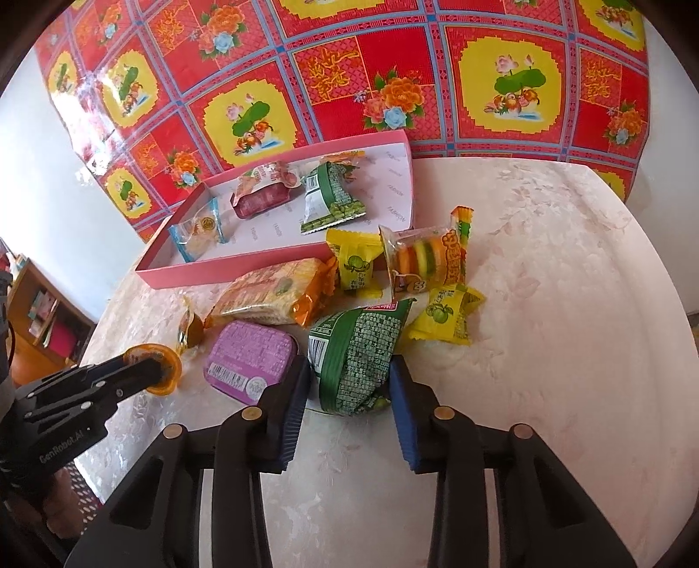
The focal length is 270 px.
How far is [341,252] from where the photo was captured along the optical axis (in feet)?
0.47

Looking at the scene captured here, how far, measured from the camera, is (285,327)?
0.515 ft

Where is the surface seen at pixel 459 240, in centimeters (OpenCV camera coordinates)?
(5.5, -2.6, 12.5)

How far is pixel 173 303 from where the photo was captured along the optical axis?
217 millimetres

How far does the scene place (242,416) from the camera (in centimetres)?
7.3

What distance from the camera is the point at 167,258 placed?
0.869ft

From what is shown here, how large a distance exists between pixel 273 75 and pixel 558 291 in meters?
0.31

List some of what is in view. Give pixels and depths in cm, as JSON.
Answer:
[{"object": "green snack packet", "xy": [354, 358], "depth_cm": 11.2}, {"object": "wafer pack", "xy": [271, 292], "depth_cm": 14.3}, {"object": "burger gummy pack", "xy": [423, 262], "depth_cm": 13.4}]

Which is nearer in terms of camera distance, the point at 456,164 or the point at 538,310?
the point at 538,310

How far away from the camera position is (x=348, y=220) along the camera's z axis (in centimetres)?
21.2

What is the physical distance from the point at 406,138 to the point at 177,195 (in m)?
0.35

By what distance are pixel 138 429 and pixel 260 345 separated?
14.0cm

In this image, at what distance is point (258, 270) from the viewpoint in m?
0.17

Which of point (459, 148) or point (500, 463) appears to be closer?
point (500, 463)

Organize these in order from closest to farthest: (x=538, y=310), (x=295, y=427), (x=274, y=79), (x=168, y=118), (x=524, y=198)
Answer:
(x=295, y=427), (x=538, y=310), (x=524, y=198), (x=274, y=79), (x=168, y=118)

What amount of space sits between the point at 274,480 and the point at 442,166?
29.0 centimetres

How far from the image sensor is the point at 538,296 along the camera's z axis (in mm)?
130

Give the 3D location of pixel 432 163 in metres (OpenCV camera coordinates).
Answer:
(0.086, -0.135, 0.247)
